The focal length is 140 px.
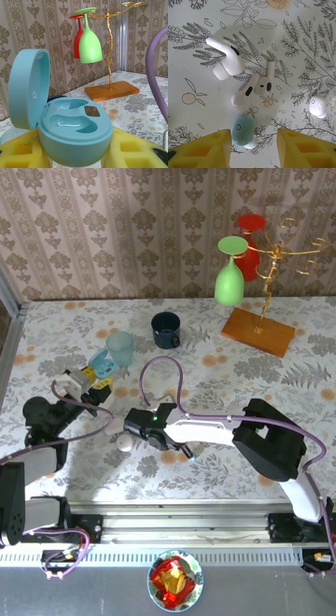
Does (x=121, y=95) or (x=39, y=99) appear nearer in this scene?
(x=39, y=99)

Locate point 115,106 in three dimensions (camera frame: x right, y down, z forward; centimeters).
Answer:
(11.6, 8.4, 51.7)

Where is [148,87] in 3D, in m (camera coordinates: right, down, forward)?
(0.297, 0.018, 0.644)

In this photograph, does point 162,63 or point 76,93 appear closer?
point 76,93

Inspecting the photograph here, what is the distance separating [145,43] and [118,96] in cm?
43.3

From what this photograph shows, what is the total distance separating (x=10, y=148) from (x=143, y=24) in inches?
35.61

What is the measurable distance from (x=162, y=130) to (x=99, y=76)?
1.667 ft

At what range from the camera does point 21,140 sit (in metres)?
0.067

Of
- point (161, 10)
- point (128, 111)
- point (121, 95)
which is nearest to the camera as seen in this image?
point (128, 111)

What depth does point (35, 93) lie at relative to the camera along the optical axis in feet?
0.275

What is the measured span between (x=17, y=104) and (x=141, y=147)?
0.059 metres

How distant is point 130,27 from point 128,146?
0.911 metres

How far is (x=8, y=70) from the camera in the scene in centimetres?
47.7

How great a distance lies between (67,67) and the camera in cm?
66.0

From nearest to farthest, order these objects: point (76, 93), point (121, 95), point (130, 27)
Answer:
point (121, 95)
point (76, 93)
point (130, 27)

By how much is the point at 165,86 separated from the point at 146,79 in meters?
0.118

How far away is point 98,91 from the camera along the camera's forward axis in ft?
2.019

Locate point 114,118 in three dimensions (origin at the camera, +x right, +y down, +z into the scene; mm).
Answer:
(100, 112, 449)

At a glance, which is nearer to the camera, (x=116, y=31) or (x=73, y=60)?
(x=73, y=60)

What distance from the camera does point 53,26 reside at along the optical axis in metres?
0.566

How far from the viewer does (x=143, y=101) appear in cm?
53.6

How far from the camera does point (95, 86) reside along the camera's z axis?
66.5 cm

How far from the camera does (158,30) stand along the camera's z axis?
754 mm
